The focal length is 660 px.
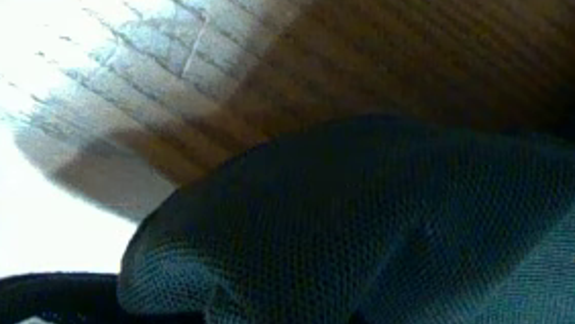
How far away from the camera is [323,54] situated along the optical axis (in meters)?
0.145

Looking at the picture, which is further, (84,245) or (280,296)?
(84,245)

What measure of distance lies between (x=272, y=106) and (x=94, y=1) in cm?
4.5

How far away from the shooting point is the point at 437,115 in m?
0.153

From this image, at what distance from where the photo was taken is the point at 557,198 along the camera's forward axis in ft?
0.366

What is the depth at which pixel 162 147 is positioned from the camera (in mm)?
158

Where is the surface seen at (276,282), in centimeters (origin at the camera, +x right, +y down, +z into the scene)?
(-0.1, 1.5, 8.7)

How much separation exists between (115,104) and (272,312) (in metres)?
0.083

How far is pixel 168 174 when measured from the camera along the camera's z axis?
0.161 metres

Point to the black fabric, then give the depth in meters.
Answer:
[476, 251], 0.108 meters

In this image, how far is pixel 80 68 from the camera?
0.482ft

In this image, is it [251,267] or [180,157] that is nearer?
[251,267]

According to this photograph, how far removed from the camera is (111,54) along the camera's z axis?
0.145 meters

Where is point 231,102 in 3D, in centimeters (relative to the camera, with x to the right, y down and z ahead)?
(-1.3, -1.4, 15.1)

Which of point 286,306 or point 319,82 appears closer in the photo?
point 286,306

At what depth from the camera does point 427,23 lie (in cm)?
14.1

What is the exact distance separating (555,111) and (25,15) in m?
0.121

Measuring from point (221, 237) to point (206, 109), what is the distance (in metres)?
0.063
